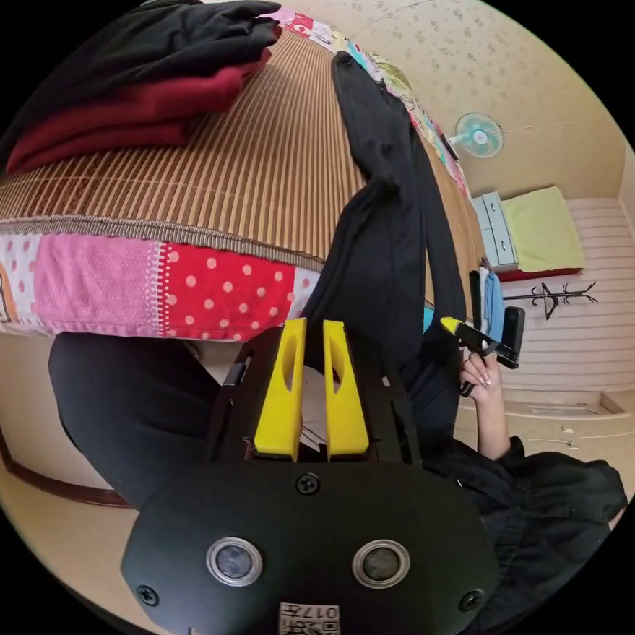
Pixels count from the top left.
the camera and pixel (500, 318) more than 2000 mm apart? No
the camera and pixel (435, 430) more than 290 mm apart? Yes
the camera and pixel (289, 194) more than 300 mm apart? No
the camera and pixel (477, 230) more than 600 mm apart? Yes
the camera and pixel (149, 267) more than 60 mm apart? Yes
